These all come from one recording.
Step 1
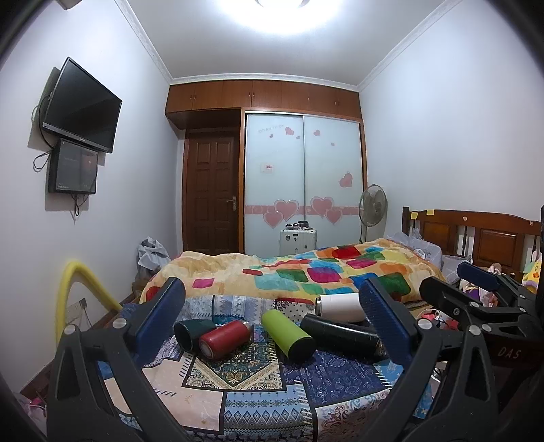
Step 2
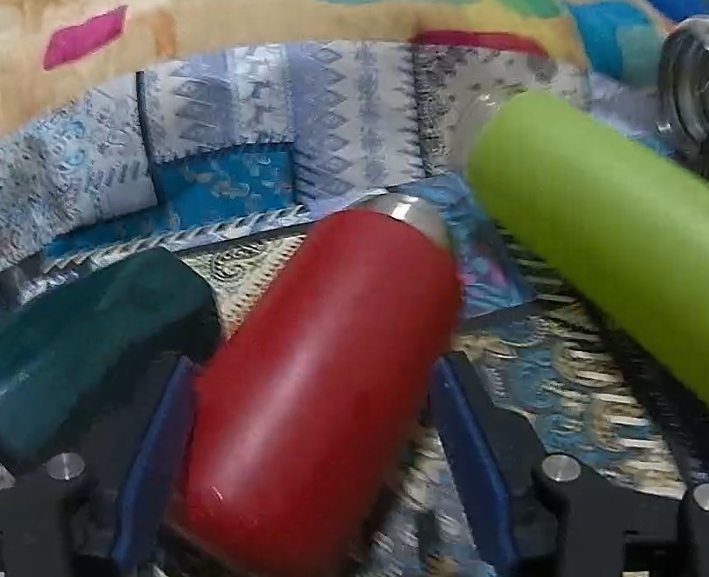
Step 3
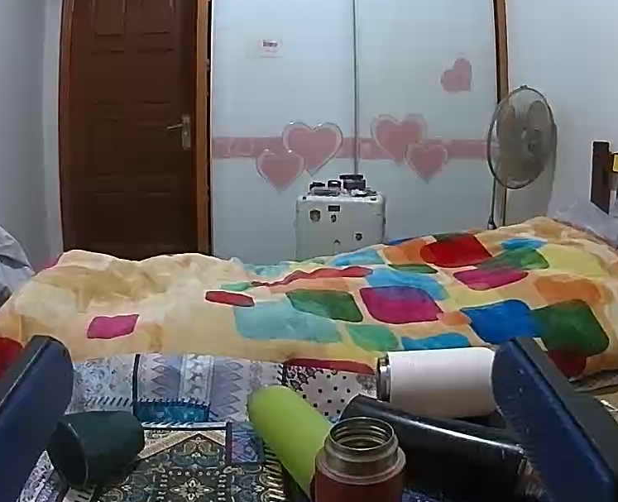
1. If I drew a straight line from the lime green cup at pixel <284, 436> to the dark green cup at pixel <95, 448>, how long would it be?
0.18 metres
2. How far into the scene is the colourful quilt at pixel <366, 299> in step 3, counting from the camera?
1.05 metres
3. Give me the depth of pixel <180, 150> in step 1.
2.80 metres
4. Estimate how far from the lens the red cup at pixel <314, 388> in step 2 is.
0.13 metres
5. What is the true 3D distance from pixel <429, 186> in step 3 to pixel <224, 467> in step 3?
2.16 metres
